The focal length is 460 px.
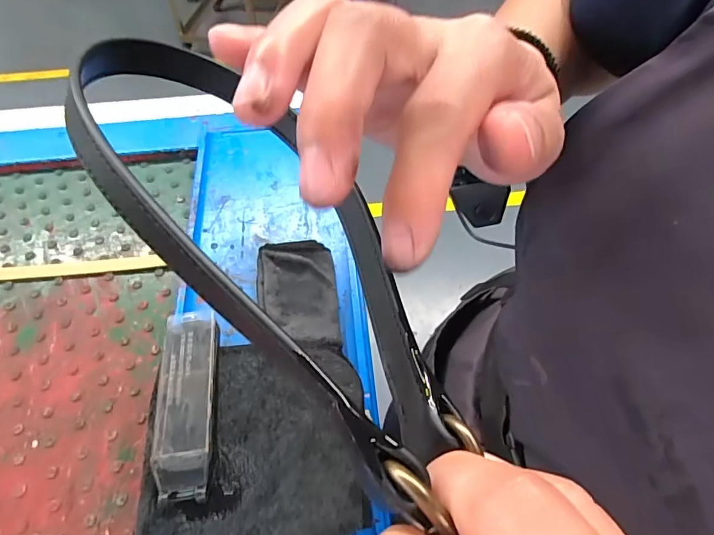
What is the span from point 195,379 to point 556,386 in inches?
10.75

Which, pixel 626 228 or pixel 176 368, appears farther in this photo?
pixel 176 368

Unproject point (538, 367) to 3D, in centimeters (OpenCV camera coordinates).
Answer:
(9.2, 5.1, 23.6)

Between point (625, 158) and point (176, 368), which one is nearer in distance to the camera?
point (625, 158)

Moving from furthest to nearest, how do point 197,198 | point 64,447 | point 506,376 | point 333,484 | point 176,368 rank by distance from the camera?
point 197,198
point 64,447
point 176,368
point 333,484
point 506,376

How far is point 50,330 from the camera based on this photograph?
513 millimetres

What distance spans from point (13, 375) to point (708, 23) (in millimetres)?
627

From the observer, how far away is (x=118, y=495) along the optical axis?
0.411 meters

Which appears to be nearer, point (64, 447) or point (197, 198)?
point (64, 447)

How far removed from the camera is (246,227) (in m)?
0.565

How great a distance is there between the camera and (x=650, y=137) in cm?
19.4

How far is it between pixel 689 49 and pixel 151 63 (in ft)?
0.721

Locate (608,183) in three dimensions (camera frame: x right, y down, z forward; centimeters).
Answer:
(10.9, -3.7, 20.3)

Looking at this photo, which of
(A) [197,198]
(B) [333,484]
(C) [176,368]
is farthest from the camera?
(A) [197,198]

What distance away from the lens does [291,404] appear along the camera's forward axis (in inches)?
14.33

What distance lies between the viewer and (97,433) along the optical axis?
1.464 feet

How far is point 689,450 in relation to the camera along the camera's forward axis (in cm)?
16.3

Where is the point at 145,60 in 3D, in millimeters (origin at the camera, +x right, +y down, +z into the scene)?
(-90, -88, 191)

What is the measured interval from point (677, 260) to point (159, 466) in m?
0.347

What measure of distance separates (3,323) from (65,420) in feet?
0.525

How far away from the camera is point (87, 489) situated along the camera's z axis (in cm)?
41.6

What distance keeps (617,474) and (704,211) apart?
0.106 m

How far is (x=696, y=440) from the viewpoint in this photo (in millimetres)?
161
